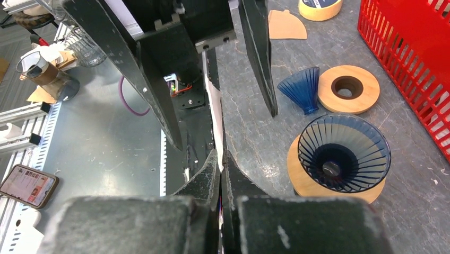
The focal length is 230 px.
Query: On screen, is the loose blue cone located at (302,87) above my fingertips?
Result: Yes.
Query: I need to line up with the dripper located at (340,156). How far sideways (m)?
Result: Right by 0.162 metres.
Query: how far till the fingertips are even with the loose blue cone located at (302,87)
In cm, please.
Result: 27.1 centimetres.
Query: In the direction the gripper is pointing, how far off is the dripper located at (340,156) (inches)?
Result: 3.3 inches.
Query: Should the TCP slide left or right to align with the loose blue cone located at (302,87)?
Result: Right.
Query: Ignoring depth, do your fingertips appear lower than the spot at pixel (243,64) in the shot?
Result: Yes.
